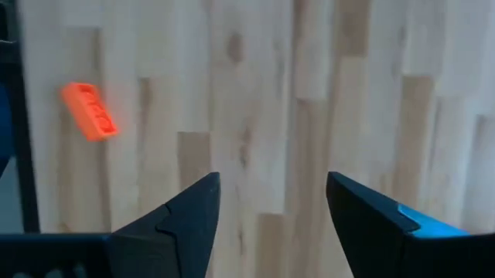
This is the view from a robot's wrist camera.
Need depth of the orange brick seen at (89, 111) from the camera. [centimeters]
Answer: approximately 27.2 centimetres
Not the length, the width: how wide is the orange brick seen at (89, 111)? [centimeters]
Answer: approximately 3.7 centimetres
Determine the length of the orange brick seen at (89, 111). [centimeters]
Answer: approximately 6.8 centimetres
